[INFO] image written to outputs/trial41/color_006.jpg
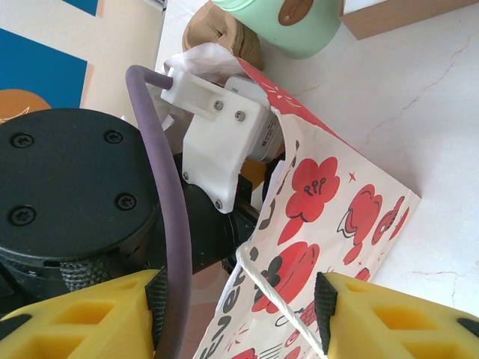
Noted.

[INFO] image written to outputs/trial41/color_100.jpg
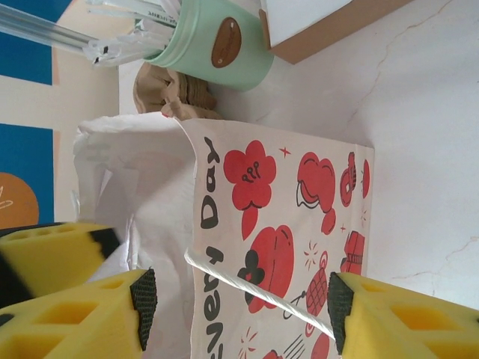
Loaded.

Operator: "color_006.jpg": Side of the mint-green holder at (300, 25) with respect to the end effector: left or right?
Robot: right
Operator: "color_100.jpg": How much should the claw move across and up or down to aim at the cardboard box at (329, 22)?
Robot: right 9.3 cm, up 8.2 cm
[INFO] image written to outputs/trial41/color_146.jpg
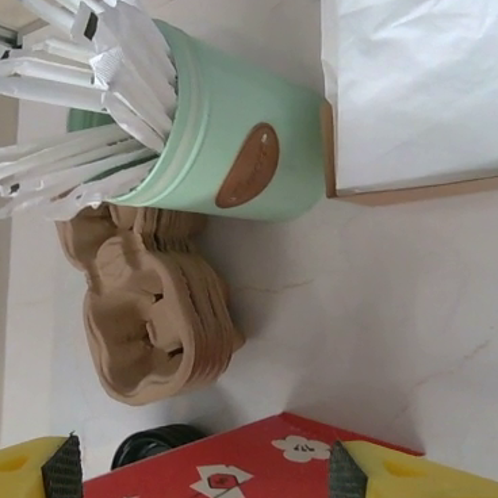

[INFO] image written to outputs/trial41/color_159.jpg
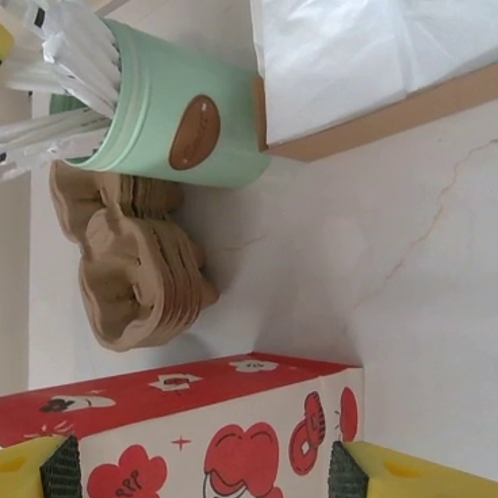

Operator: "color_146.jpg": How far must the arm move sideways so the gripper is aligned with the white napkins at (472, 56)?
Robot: right 13.9 cm
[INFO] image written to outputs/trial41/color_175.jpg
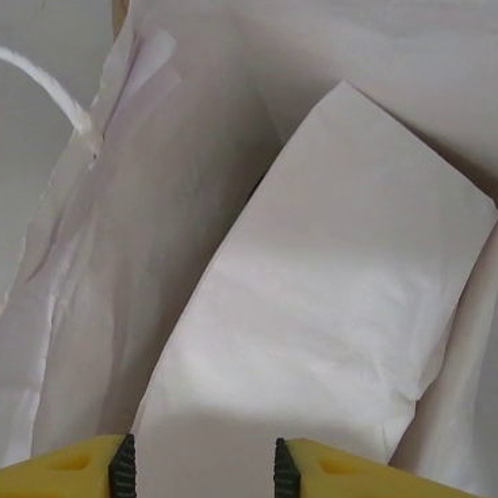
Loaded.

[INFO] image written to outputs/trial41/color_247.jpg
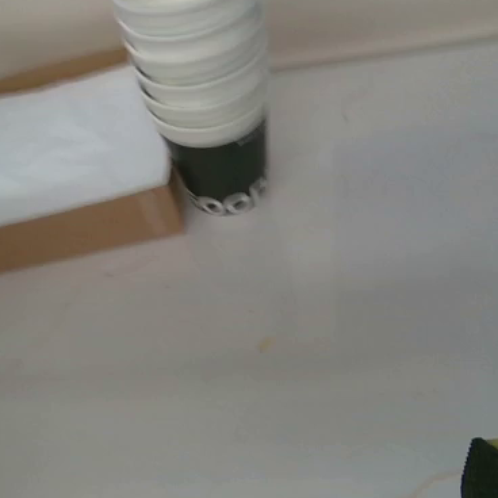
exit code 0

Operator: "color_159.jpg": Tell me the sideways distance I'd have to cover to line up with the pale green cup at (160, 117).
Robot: left 3.0 cm
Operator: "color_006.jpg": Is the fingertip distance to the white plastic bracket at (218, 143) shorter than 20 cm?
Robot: yes
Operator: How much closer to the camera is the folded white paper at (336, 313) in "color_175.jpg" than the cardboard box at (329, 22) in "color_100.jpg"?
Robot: 9.6 cm
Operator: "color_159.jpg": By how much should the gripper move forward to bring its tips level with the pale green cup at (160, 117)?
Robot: about 30.5 cm
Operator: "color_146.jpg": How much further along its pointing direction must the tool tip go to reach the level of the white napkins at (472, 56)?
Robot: about 22.7 cm
